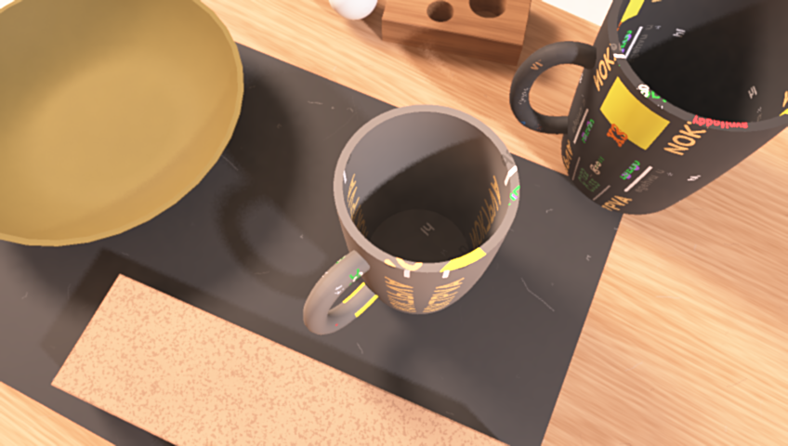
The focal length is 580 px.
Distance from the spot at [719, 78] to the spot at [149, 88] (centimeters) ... 31.8
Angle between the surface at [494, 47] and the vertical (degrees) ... 0
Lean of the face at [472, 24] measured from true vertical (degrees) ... 90
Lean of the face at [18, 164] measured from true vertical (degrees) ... 67
